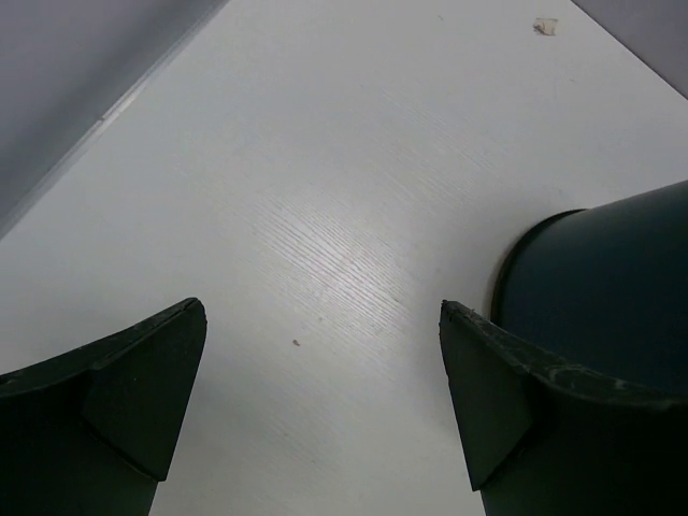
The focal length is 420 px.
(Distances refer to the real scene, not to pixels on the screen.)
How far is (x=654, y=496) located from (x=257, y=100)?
40.7 centimetres

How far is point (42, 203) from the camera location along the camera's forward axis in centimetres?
35.7

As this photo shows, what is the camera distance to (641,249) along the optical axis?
0.848 ft

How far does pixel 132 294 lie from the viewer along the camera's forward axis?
1.180 ft

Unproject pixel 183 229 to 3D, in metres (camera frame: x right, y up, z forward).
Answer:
(-0.135, 0.029, 0.373)

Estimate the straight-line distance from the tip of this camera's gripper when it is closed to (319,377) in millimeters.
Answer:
244

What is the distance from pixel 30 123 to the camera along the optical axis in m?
0.346

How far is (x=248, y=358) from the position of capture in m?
0.369

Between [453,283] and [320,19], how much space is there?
29.3 centimetres

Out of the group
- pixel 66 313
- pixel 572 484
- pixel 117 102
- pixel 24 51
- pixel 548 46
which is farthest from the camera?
pixel 548 46

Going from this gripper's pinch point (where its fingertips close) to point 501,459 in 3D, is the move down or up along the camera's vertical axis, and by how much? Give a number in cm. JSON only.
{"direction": "down", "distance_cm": 2.7}

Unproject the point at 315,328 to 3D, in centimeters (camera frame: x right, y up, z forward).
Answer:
(-1.8, -6.0, 38.2)

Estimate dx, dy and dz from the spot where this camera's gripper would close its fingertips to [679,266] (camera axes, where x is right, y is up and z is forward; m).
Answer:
(0.194, 0.015, 0.080)

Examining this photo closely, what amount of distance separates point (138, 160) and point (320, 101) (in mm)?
178

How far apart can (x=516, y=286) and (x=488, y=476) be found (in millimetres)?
303

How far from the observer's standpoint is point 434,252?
0.409 meters

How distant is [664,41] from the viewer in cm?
45.5

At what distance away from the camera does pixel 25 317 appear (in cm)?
34.3

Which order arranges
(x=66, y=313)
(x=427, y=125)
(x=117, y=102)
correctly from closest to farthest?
(x=66, y=313), (x=117, y=102), (x=427, y=125)

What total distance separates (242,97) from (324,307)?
212mm

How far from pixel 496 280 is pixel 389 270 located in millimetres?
109

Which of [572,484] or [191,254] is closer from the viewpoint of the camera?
[572,484]

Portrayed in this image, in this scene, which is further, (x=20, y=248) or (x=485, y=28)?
(x=485, y=28)

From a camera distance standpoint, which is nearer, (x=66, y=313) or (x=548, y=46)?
(x=66, y=313)

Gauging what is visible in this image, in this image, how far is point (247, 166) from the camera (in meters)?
0.389

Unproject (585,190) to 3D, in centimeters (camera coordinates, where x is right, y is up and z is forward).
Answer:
(26.6, 7.6, 44.5)

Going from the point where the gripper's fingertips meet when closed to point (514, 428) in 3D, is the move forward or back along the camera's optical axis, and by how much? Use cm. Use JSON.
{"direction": "back", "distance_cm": 6.4}
